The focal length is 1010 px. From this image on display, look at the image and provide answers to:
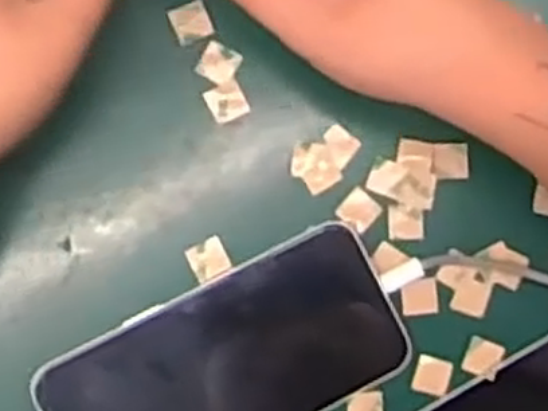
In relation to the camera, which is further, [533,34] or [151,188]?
[151,188]

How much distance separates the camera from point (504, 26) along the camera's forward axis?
36.5 cm

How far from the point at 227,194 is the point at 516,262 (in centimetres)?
13.0

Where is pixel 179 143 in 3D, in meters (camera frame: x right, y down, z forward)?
(-0.039, -0.026, 0.433)

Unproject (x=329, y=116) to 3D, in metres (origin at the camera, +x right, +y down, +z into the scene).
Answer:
(0.024, -0.039, 0.438)

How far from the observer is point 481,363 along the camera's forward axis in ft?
1.44

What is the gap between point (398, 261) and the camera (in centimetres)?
43.3

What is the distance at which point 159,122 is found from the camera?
1.419ft

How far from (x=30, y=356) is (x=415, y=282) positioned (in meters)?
0.16

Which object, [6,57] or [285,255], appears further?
[285,255]

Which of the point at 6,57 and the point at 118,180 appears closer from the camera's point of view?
the point at 6,57

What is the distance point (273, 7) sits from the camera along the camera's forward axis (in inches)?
14.38

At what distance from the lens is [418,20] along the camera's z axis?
35.9 centimetres

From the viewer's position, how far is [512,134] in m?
0.37

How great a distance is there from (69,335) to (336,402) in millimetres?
116

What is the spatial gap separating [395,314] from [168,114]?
0.13 meters

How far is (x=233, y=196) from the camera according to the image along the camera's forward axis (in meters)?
0.43

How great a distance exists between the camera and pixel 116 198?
1.422 feet

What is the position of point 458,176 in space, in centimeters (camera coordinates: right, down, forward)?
(8.1, -1.3, 43.8)

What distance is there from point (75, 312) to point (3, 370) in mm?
36

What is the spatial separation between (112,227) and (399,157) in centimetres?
12.6
